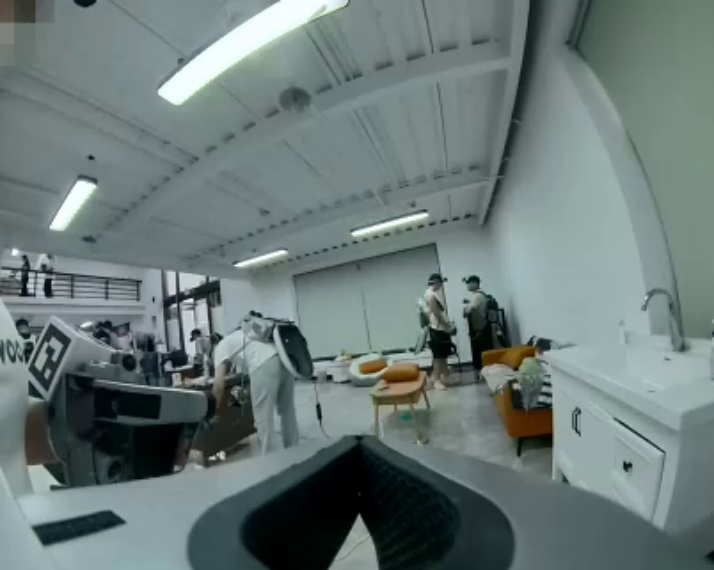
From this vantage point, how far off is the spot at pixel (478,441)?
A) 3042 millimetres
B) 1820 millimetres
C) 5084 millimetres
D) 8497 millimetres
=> B) 1820 millimetres
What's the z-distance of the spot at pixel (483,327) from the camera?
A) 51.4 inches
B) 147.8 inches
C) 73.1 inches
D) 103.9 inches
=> B) 147.8 inches
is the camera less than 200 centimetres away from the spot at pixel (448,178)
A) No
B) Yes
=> A) No
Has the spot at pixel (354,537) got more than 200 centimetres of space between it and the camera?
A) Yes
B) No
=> B) No
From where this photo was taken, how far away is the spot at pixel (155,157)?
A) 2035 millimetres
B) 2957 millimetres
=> A) 2035 millimetres
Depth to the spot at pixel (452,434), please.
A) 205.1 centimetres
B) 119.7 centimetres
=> A) 205.1 centimetres
